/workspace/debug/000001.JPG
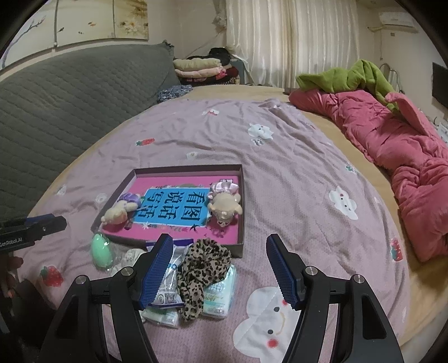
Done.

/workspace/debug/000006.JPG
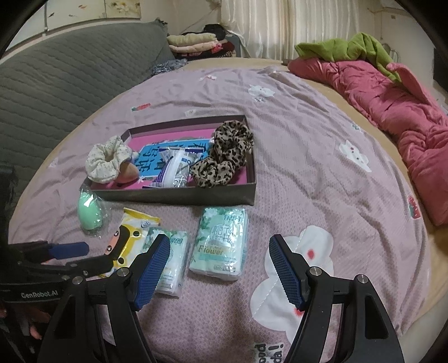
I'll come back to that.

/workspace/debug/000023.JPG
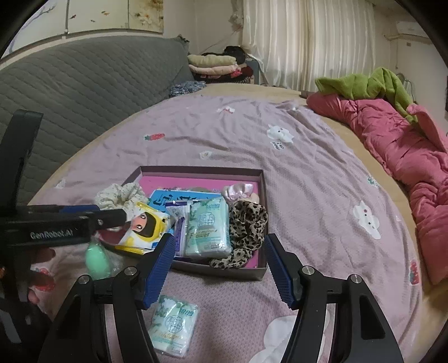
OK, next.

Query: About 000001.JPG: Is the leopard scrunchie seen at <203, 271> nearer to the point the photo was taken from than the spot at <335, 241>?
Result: Yes.
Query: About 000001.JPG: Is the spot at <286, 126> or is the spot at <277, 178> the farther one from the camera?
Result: It's the spot at <286, 126>.
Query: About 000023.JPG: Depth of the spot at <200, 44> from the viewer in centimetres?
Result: The depth is 179.4 cm.
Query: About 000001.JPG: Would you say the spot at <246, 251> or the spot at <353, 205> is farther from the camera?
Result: The spot at <353, 205> lies farther out.
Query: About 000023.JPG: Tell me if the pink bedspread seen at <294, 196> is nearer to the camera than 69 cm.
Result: Yes.
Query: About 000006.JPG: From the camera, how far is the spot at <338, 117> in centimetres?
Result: It's about 39.6 cm away.
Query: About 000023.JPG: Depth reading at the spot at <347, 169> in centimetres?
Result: Maybe 38.8 cm.
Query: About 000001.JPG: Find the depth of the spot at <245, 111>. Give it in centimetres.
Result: I'd estimate 75.0 cm.
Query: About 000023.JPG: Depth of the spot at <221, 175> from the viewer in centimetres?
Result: About 38.2 cm.
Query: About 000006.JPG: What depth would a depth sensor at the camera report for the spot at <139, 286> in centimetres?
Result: 6.5 cm, roughly.
